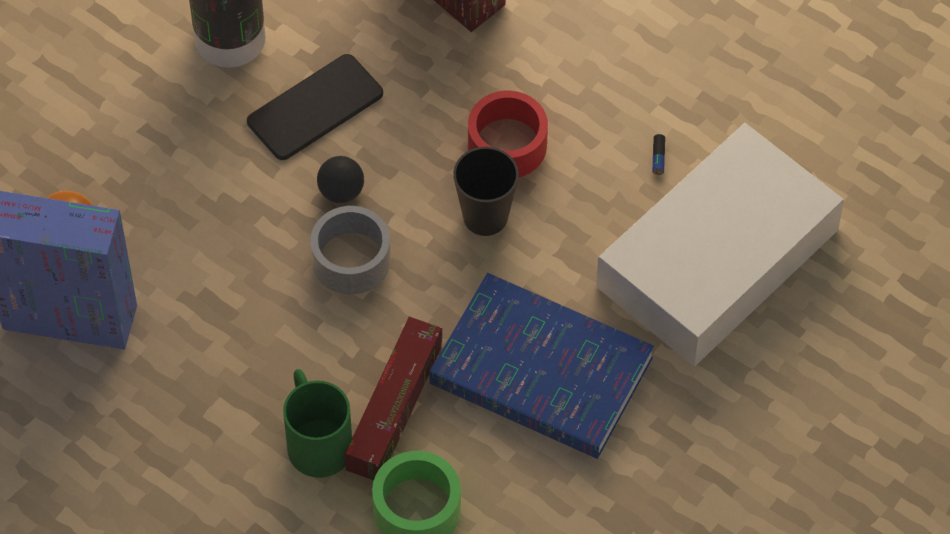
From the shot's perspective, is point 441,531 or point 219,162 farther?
point 219,162

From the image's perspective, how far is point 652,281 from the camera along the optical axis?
12.108ft

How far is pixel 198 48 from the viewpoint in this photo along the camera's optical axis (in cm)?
392.5

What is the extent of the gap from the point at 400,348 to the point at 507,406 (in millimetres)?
142

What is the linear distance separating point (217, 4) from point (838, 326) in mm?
831

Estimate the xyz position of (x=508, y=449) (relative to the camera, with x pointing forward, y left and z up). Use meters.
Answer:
(3.661, -0.039, -0.209)

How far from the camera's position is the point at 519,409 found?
3653mm

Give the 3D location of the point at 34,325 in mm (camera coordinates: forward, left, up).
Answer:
(3715, 513, -69)

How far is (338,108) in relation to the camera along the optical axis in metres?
3.885

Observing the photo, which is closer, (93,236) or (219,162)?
(93,236)

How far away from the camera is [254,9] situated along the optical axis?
12.631 feet

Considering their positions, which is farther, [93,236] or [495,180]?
[495,180]

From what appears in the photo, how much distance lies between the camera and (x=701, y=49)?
3940 millimetres

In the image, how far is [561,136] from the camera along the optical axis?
387.5 cm

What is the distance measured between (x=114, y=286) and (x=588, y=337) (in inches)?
21.71

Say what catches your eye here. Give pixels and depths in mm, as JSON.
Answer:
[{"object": "battery", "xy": [658, 154], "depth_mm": 3845}, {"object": "phone", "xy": [315, 107], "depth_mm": 3886}]

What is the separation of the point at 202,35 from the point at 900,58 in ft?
2.816

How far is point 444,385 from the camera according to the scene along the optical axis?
368.8 cm
